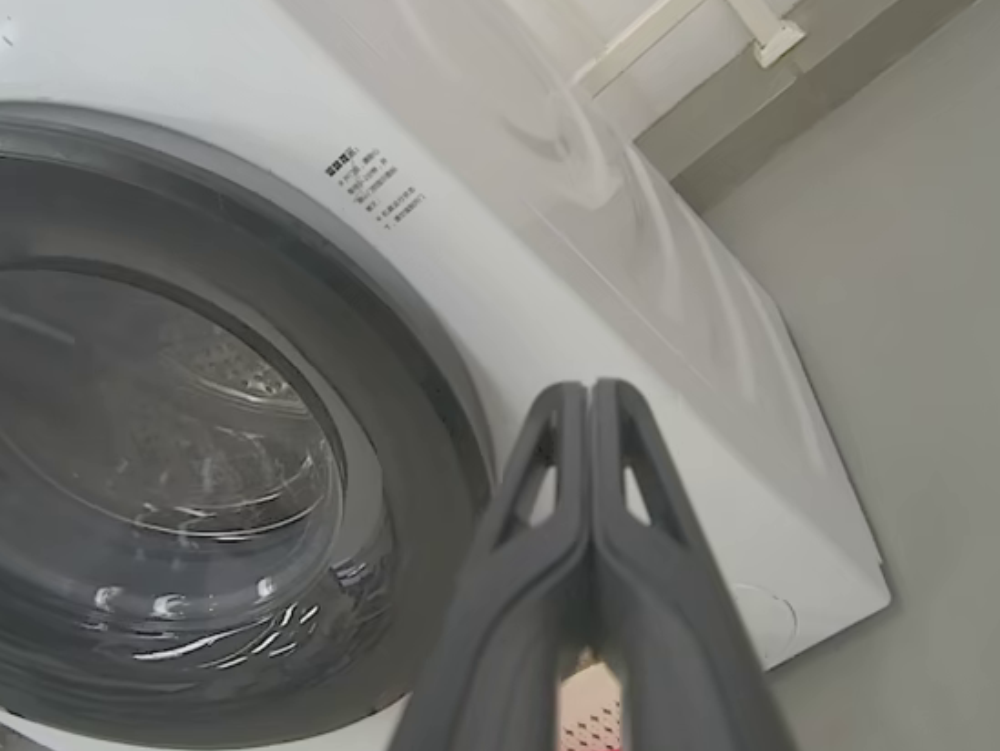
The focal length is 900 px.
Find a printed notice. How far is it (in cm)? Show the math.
Pixel: (363, 170)
Endpoints: (342, 151), (406, 215)
Apparent size = sqrt((406 - 342)**2 + (215 - 151)**2) = 91 px
True size ~ 4.6 cm
Distance from the camera = focal length * true size / apparent size = 900 * 4.6 / 91 = 45.5 cm
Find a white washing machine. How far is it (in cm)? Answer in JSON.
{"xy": [62, 221], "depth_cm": 44.8}
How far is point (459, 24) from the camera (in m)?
0.655
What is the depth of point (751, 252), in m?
1.182
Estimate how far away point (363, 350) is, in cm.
47.6
